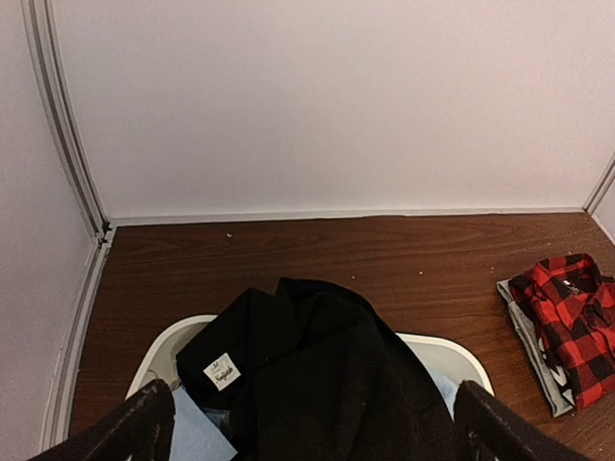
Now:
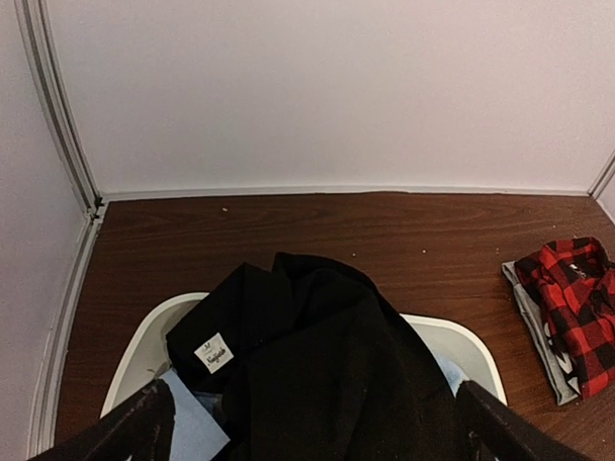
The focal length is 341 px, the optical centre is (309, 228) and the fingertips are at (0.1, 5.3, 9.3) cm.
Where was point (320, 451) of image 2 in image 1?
[322, 460]
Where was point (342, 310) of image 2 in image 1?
[341, 331]
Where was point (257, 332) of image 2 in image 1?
[262, 351]
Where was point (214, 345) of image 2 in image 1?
[222, 364]
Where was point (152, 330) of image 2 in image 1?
[162, 350]
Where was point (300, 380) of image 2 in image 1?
[303, 396]
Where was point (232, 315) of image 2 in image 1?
[238, 337]
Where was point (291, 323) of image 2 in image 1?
[294, 343]
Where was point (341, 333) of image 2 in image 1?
[341, 351]
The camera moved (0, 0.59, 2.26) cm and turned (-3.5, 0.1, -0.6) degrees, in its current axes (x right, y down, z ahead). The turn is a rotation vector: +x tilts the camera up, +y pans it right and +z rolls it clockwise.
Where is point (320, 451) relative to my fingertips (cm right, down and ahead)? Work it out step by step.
Same point in image 1: (322, 460)
Lens distortion: too large to triangulate
Depth: about 20.4 cm
Right of the camera: about 0.7 cm
Down from the camera: about 15.6 cm
Offset = (right, down, depth) - fingertips = (0.7, 15.6, 20.4) - (0.1, 5.3, 9.3) = (0.6, 10.3, 11.1) cm
If I closed now, would that point be between the fingertips? no
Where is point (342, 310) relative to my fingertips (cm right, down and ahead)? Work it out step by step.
Same point in image 1: (341, 331)
Lens distortion: small
With the camera's turn undone = (341, 331) rotated by (3.5, -0.1, 0.6) degrees = (339, 309)
Parallax in x = 339 - 342 = -3 px, too small to triangulate
Depth: about 28.3 cm
Right of the camera: about 2.8 cm
Down from the camera: about 7.0 cm
Offset = (right, down, depth) - fingertips = (2.8, 7.0, 28.3) - (0.1, 5.3, 9.3) = (2.7, 1.7, 19.0) cm
If I closed now, would that point be between the fingertips? no
